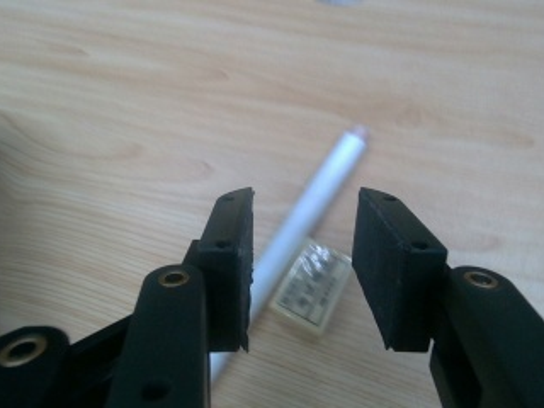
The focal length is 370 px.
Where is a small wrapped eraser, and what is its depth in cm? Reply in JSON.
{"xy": [315, 288], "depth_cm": 14.0}
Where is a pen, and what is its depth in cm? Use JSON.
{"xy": [317, 199], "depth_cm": 16.3}
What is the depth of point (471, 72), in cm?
20.0
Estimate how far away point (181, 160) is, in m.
0.189
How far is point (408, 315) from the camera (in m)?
0.076
